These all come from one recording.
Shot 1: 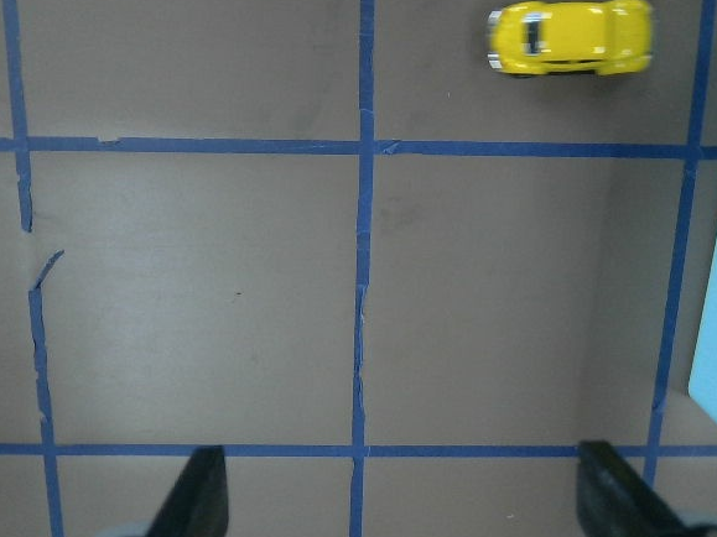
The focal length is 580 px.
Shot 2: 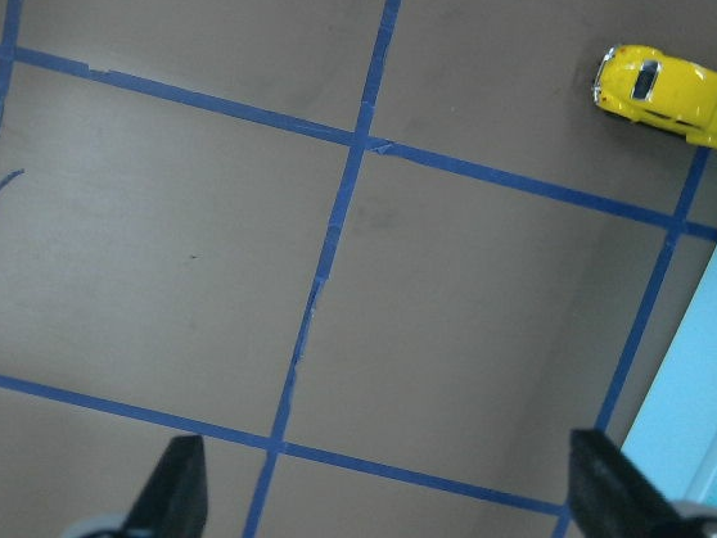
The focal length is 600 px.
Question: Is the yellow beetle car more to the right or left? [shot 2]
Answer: Right.

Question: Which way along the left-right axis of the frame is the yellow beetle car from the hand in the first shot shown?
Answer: Right.

